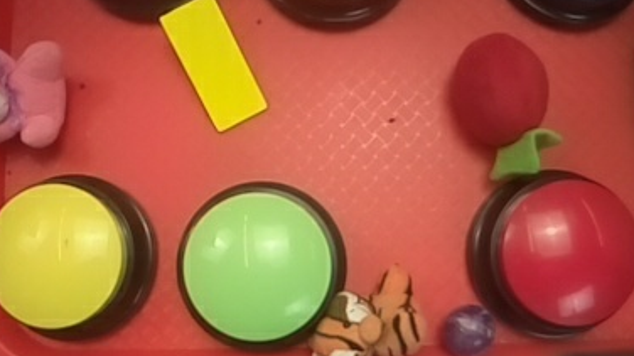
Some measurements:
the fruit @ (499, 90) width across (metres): 0.049
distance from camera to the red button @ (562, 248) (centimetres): 26.5
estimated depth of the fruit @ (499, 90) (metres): 0.262
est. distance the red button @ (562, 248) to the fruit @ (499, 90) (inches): 3.2
